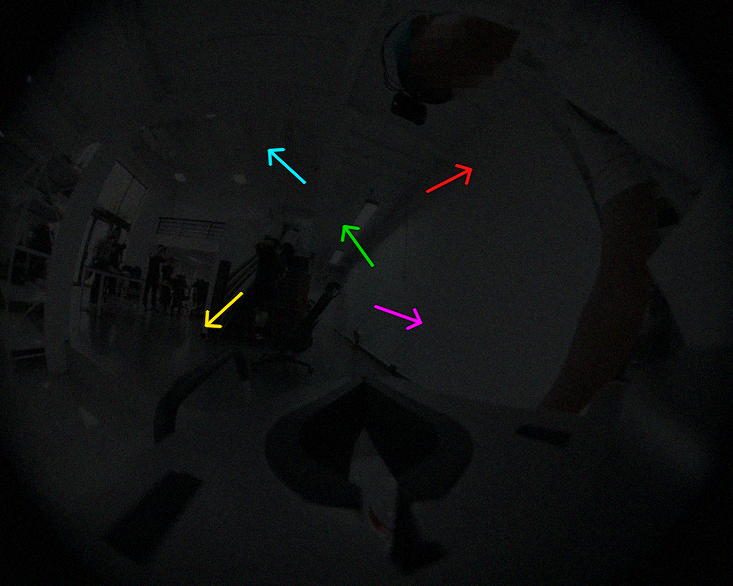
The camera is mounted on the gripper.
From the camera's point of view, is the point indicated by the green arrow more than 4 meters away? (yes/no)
No.
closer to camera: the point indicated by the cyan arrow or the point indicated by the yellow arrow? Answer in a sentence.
Of the point indicated by the cyan arrow and the point indicated by the yellow arrow, the camera is closer to the point indicated by the yellow arrow.
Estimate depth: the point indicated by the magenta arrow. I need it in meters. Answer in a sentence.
The range from the camera to the point indicated by the magenta arrow is 1.71 meters.
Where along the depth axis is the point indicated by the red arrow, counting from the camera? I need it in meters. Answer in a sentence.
In camera coordinates, the point indicated by the red arrow has a depth of 1.22 meters.
